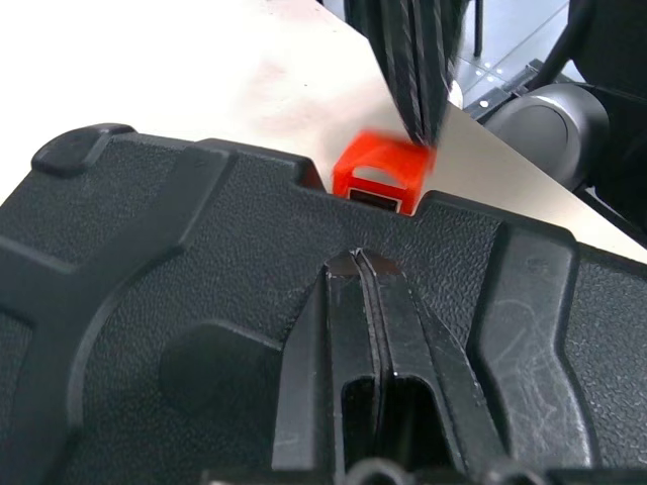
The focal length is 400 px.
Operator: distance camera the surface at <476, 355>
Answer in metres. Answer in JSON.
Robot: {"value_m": 0.086}
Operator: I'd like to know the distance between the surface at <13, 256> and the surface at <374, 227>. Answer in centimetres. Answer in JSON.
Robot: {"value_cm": 11.3}
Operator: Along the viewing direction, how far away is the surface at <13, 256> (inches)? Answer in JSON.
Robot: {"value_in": 4.9}
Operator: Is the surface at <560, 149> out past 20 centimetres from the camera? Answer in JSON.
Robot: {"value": true}
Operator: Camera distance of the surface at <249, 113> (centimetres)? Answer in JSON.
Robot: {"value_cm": 23.5}
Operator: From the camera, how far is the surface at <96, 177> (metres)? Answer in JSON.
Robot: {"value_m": 0.135}
